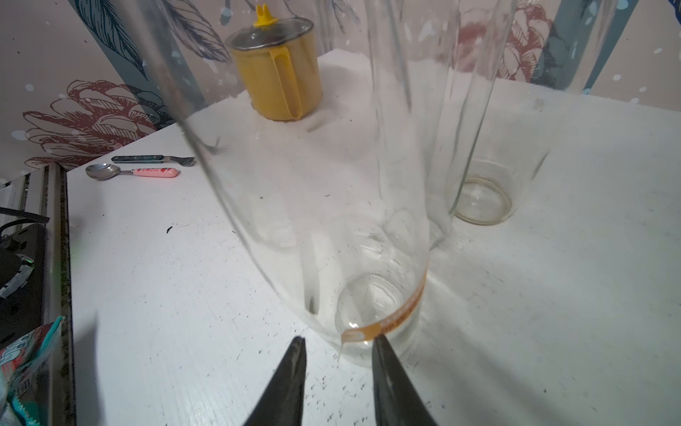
| the fork near x=185, y=162 lateral side relative to the gripper | Left |
| remaining end effector advance to the fork near x=185, y=162 | 34 cm |
